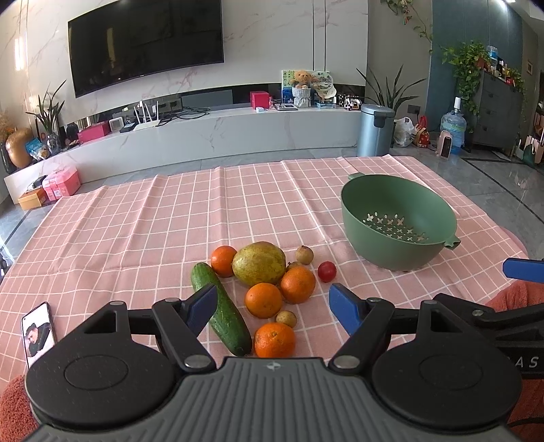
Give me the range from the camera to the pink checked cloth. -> 41.2 cm
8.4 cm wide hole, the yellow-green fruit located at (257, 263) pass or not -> Yes
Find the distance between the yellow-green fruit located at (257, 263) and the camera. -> 30.1 cm
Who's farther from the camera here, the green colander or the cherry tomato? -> The green colander
